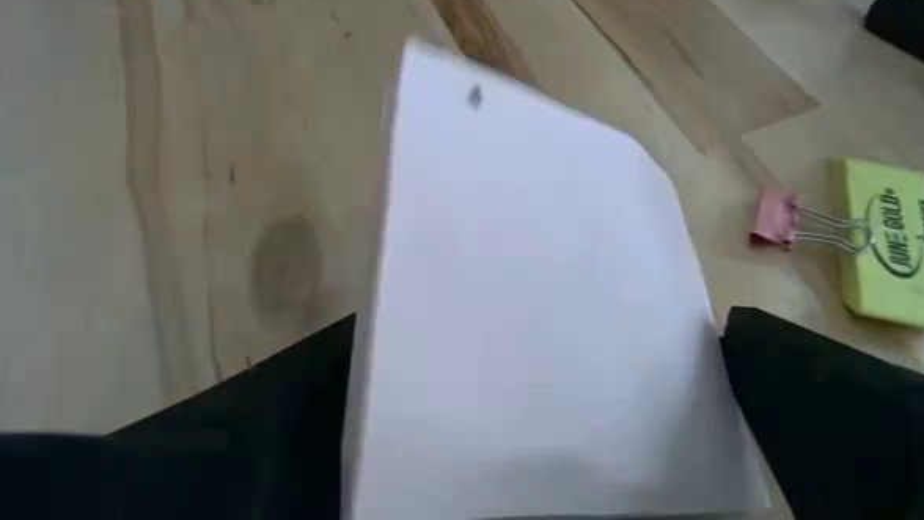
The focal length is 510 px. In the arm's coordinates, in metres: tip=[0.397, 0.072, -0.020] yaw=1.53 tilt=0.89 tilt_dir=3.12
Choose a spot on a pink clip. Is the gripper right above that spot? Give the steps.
Pink clip: pixel (773, 230)
Going straight down, the gripper lands at: (562, 323)
Error right in the picture: about 0.046 m
Error up in the picture: about 0.018 m
Picture right, in the arm's axes = (cos(yaw), sin(yaw)) = (cos(1.53), sin(1.53)) = (0.041, 0.999)
Picture up, in the arm's axes = (-sin(yaw), cos(yaw)) = (-0.999, 0.041)
Move = error right * picture right + error up * picture up = 0.046 * (0.041, 0.999) + 0.018 * (-0.999, 0.041) = (-0.016, 0.047) m
Goal = tip + move = (0.397, 0.072) + (-0.016, 0.047) = (0.381, 0.119) m
Distance to move = sqrt((-0.016)^2 + 0.047^2) = 0.050 m
Lined up (within 0.02 m)? 0.050 >= 0.02, so no
